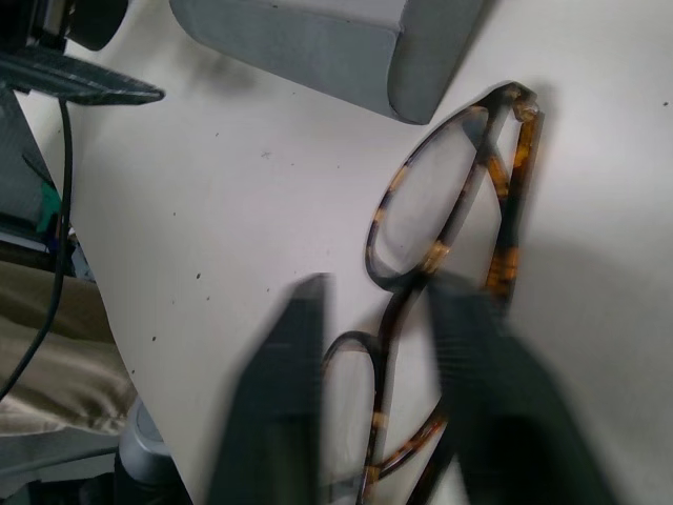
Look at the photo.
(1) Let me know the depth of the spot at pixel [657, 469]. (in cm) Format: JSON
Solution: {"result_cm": 8}
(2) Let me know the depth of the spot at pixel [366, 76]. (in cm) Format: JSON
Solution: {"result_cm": 13}
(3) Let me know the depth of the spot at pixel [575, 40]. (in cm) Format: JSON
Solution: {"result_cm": 11}
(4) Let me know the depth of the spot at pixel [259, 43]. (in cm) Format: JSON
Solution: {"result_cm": 16}
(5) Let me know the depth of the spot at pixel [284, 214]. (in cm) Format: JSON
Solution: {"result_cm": 17}
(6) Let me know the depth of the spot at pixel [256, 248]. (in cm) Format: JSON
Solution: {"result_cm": 17}
